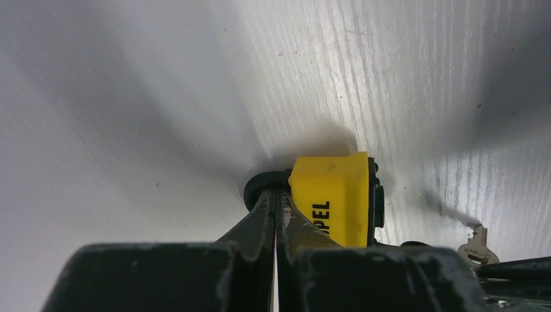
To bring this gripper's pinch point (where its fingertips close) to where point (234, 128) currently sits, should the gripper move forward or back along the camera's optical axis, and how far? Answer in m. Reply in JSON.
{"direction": "back", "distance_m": 0.018}

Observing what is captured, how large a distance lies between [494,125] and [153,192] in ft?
0.59

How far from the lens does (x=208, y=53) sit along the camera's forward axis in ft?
0.38

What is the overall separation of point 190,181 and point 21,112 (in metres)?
0.08

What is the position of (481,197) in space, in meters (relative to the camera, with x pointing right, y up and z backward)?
(0.120, -0.024, -0.165)

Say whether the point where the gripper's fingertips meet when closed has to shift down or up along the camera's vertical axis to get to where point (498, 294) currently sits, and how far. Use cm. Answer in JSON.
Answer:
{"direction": "down", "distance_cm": 4.0}

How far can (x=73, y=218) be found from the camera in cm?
14.9

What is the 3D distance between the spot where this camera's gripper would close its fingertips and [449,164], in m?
0.10

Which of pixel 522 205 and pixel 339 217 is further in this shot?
pixel 522 205

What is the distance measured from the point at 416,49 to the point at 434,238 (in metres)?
0.12

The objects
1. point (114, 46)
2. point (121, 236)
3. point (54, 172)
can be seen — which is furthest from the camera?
point (121, 236)

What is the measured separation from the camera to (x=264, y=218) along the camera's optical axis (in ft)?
0.33

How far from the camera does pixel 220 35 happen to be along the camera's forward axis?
0.366ft

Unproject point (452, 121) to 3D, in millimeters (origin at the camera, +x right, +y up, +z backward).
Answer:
(86, 17, -138)

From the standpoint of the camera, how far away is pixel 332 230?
125 mm

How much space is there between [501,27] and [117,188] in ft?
0.63

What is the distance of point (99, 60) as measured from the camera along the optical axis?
0.368 feet

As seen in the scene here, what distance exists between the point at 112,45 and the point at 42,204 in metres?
0.09

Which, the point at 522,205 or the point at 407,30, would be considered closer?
the point at 407,30

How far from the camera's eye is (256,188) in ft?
0.46

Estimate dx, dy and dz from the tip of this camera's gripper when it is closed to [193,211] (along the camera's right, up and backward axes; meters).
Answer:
(-0.045, -0.011, -0.004)

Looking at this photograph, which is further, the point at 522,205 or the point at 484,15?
the point at 522,205

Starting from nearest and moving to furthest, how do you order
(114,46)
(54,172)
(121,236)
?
(114,46) → (54,172) → (121,236)

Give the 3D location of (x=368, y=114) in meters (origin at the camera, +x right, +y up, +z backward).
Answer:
(0.042, 0.020, -0.133)

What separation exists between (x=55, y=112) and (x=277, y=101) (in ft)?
0.32

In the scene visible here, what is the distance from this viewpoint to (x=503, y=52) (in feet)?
0.41

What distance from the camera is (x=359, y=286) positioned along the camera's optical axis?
1.22 inches
